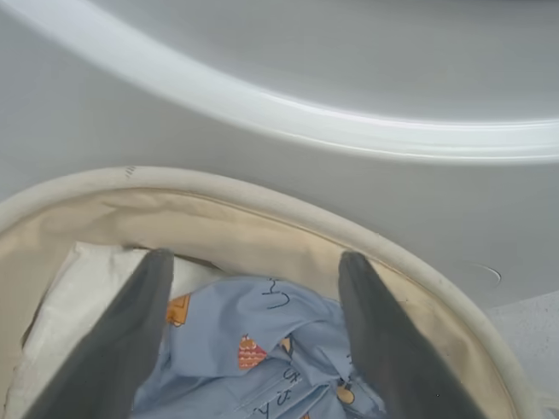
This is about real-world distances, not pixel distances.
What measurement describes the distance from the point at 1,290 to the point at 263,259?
149 millimetres

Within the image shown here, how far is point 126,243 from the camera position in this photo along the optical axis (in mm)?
261

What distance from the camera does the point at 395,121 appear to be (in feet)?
0.67

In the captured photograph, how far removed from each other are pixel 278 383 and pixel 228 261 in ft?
0.26

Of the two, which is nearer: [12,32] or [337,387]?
[12,32]

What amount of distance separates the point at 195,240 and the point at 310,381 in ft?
0.35

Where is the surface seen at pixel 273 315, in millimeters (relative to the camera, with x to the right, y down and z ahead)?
(-4, 65, 257)

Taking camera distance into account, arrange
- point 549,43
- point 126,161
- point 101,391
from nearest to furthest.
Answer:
point 101,391
point 549,43
point 126,161

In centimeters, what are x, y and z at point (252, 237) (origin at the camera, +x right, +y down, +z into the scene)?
(-1.7, 1.7, 24.7)

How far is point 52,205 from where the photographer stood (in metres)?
0.23

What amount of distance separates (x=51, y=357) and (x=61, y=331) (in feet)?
0.06

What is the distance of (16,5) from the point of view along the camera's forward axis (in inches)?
6.38

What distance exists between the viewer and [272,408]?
0.24 metres

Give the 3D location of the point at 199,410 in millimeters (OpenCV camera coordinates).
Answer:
(-49, 121, 249)

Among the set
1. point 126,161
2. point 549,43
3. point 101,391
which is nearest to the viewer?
point 101,391

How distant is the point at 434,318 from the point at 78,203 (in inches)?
8.15

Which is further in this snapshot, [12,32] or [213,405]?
[213,405]

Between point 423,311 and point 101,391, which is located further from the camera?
point 423,311

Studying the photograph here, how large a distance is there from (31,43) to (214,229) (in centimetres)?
12.8

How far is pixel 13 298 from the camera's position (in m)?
0.24

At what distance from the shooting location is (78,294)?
0.916 feet

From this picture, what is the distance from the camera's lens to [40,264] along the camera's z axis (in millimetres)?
244

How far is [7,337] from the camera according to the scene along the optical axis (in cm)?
25.3
